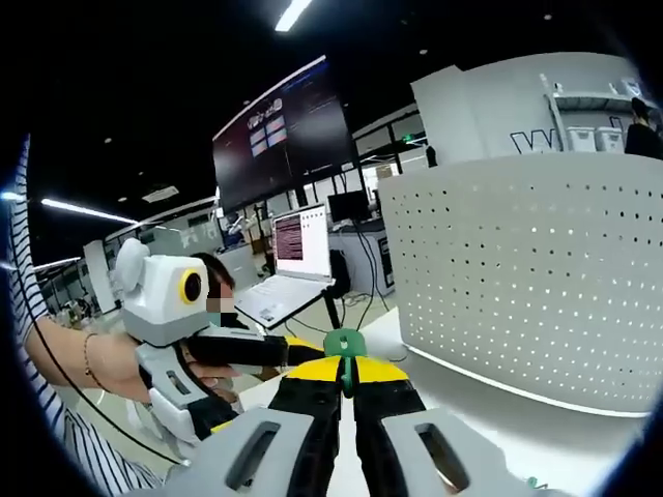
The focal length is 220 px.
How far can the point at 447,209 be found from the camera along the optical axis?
0.292m

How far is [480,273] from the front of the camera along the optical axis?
27.4cm

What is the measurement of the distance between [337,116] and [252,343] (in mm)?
508

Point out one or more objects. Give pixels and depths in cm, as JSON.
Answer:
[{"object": "green hook assembly", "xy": [343, 345], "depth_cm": 12.0}]

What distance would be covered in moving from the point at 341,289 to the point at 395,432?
2.714 metres

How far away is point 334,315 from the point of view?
2.874ft

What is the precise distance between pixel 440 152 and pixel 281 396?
2931 millimetres

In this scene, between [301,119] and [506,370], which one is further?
[301,119]

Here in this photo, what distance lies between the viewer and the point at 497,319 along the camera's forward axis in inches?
10.28

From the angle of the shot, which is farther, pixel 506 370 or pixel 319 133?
pixel 319 133

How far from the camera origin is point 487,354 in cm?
28.5

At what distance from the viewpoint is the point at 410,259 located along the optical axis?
38.3 centimetres

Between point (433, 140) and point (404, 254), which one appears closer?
point (404, 254)

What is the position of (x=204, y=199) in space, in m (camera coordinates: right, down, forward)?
(-3.525, -1.387, 4.579)

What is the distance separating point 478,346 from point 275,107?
777 mm

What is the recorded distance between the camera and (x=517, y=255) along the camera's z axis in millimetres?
217

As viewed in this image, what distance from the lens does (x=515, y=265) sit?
22.3 centimetres

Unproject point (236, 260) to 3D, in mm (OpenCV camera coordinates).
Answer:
(-2085, 116, 3875)
